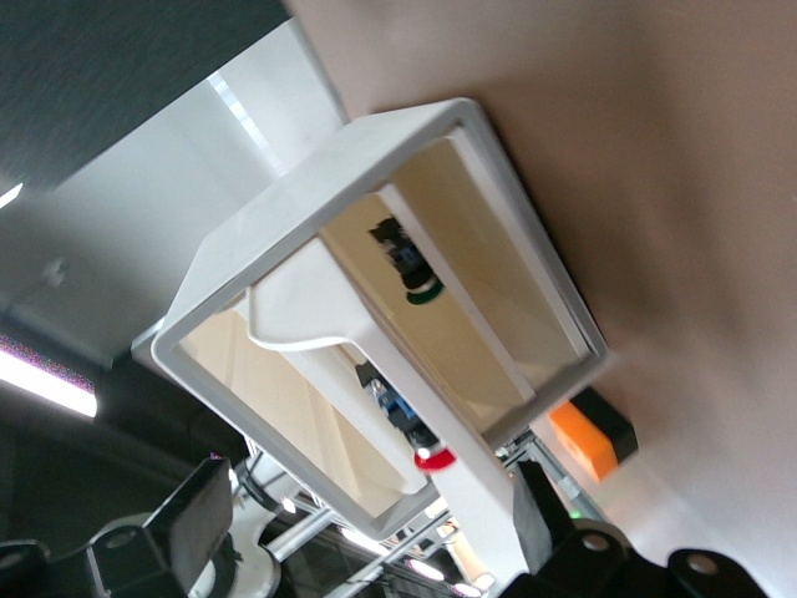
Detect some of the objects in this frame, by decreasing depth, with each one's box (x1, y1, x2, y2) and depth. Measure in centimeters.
1. orange and black box: [549, 387, 638, 481]; 56.6 cm
2. small bottle with green cap: [370, 218, 445, 305]; 42.4 cm

